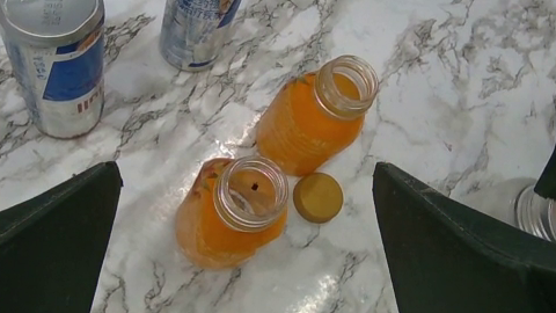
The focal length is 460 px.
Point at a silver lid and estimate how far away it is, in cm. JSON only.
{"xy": [48, 6], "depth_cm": 22.3}
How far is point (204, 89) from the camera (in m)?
0.384
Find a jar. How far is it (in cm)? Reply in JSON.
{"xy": [313, 119], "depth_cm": 30.1}
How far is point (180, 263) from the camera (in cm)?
32.2
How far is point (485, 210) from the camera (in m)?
0.421
